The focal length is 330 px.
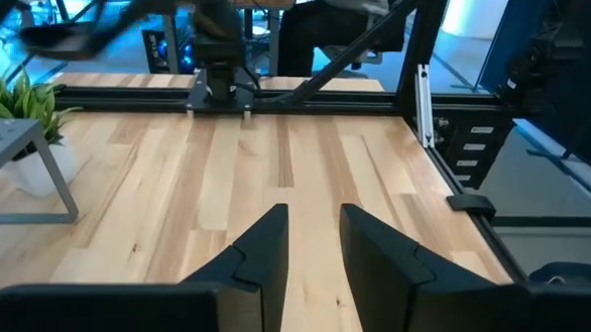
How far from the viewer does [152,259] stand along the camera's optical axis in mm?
356

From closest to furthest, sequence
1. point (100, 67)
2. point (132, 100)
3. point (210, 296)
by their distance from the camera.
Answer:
1. point (210, 296)
2. point (132, 100)
3. point (100, 67)

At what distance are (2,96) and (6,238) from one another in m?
0.16

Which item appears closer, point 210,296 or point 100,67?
point 210,296

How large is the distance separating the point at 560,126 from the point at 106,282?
2.79 m

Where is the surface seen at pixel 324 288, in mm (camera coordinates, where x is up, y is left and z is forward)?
(-128, -30, 342)

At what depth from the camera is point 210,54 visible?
0.55 metres

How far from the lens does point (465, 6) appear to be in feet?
11.86

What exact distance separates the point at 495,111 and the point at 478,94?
0.230ft

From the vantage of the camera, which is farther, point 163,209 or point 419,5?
point 419,5

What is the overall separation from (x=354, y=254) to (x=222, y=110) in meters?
0.55

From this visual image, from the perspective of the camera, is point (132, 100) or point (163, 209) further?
point (132, 100)

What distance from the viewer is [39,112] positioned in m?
0.37

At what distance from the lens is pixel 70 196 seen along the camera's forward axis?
1.239 feet

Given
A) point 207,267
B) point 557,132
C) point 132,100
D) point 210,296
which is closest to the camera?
point 210,296

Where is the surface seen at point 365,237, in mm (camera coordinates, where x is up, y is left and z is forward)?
(-18, -17, 82)

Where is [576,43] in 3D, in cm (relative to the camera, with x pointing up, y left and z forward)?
(21.0, -48.3, 56.8)

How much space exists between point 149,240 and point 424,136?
1.535ft

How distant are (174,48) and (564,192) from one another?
92.94 inches

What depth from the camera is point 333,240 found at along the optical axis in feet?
1.29

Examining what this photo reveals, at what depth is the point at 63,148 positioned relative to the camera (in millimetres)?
413

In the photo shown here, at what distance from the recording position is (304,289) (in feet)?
1.12

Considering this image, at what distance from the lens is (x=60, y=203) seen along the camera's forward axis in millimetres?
414
